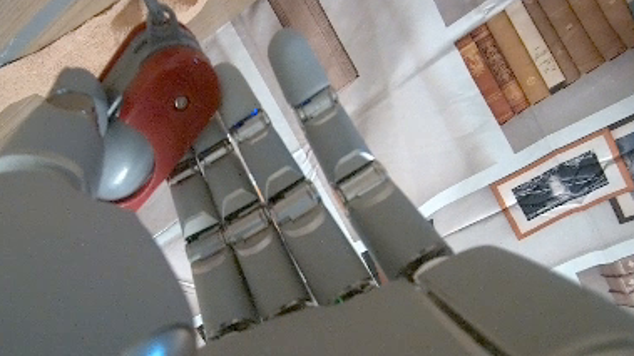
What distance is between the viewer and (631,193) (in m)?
0.492

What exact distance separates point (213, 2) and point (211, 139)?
351 mm

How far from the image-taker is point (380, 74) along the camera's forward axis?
501mm

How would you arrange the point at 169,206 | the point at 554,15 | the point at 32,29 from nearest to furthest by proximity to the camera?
the point at 32,29
the point at 554,15
the point at 169,206

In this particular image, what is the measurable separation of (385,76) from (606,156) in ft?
0.811

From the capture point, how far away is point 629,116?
0.480 metres

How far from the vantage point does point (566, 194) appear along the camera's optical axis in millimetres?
500

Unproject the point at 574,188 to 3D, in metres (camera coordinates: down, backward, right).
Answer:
(0.014, -0.498, 0.282)

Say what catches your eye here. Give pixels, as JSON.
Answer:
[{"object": "red handle", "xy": [164, 97]}]

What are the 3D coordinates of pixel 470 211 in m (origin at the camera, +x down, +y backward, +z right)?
(0.041, -0.516, 0.183)

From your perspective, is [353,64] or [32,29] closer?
[32,29]

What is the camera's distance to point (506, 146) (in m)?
0.500

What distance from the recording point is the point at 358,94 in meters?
0.508

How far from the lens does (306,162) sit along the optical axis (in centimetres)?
53.1

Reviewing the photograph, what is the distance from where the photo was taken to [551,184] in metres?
0.500

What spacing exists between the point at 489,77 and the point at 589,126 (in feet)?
0.369

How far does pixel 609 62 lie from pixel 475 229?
0.666ft

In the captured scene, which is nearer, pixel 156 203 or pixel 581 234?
pixel 581 234
